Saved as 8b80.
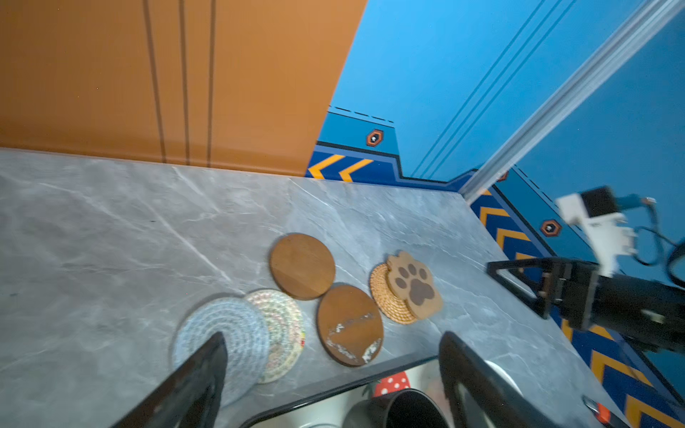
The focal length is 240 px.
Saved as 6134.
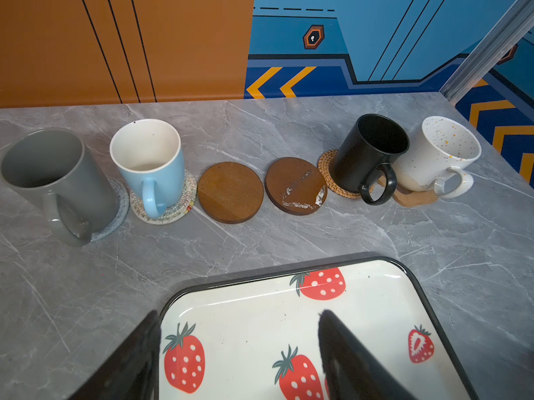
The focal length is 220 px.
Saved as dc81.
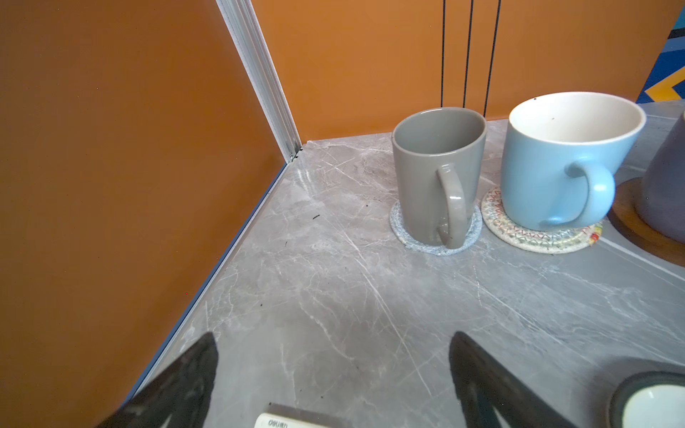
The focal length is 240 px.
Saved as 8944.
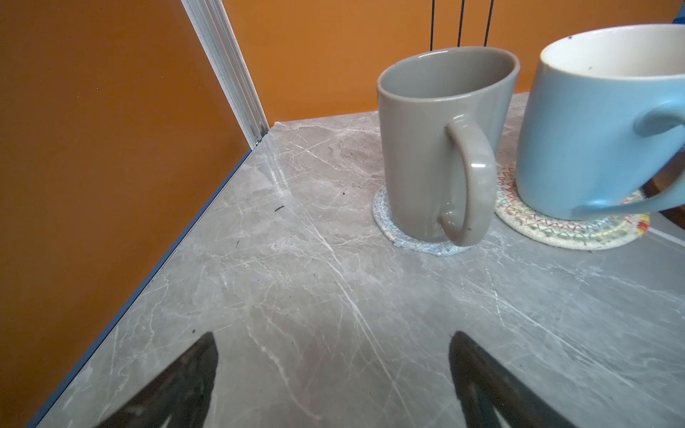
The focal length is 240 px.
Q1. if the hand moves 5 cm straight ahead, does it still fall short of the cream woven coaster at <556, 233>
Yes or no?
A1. yes

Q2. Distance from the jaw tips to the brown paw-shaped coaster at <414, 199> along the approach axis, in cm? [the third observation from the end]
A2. roughly 29.4 cm

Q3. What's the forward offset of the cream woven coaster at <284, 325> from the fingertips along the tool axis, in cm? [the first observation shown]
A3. roughly 16.9 cm

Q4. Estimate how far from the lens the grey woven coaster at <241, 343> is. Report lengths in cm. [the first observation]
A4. roughly 28.9 cm

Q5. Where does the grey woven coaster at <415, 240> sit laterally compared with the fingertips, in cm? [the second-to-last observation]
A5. right 9.8 cm

